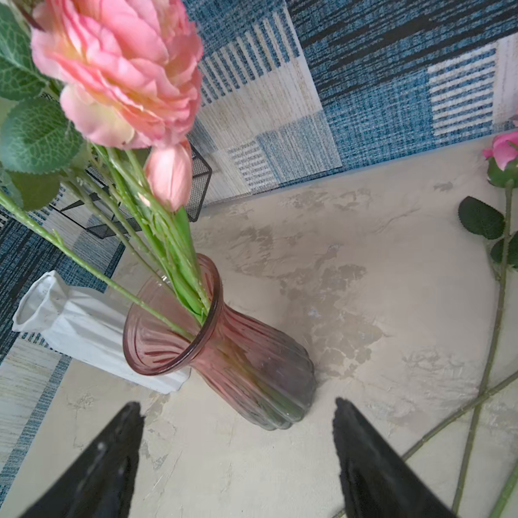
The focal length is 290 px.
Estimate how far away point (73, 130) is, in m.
0.145
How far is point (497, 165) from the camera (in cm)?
33.8
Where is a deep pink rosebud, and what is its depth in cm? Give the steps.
Location: (169, 166)
Edge pixels: (148, 183), (192, 172)
Span in pixels = √((192 − 148)² + (183 − 172)²) = 45 px
True span ≈ 2.7 cm
Depth = focal length × true span ÷ span in pixels = 290 × 2.7 ÷ 45 = 17.4 cm
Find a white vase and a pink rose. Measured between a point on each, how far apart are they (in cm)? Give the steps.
White vase: at (62, 311), depth ≈ 32.4 cm
Pink rose: at (123, 49), depth ≈ 11.0 cm
Gap in the image plane ≈ 20.1 cm
Depth gap = 32.4 − 11.0 = 21.4 cm
Straight-line distance = √(gap in the image plane² + depth gap²) = √(20.1² + 21.4²) = 29.4 cm
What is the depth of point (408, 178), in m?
0.434
